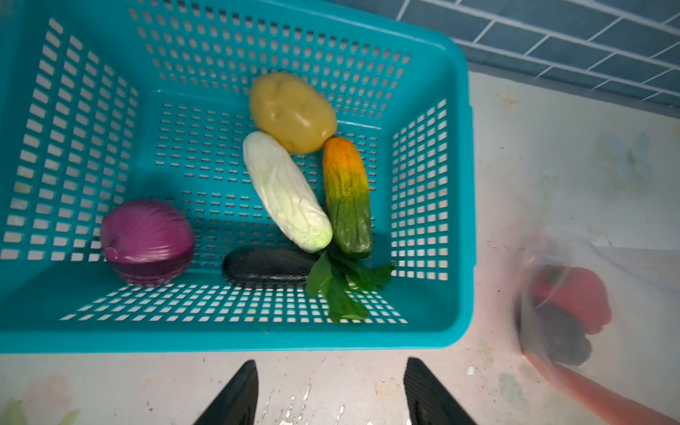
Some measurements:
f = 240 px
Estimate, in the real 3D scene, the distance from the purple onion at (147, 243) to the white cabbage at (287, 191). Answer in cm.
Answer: 12.4
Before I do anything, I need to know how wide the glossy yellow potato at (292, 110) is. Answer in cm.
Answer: 6.1
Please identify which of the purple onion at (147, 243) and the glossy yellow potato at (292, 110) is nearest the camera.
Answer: purple onion
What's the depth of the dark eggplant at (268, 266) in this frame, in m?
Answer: 0.231
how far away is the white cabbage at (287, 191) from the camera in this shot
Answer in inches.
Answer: 9.4
